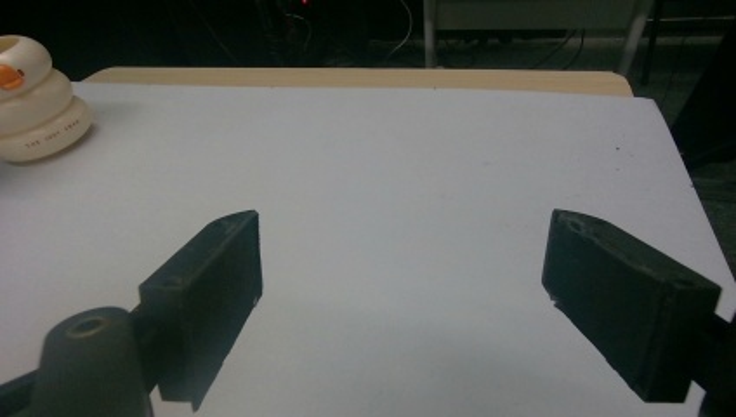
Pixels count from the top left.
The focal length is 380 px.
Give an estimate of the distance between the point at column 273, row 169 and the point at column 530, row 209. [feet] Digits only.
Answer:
0.7
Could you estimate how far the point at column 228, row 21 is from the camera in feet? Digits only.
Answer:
4.7
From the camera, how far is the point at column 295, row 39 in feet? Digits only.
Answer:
6.2
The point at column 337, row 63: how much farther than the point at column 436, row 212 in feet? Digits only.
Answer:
5.6
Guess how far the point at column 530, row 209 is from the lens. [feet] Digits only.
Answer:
0.9
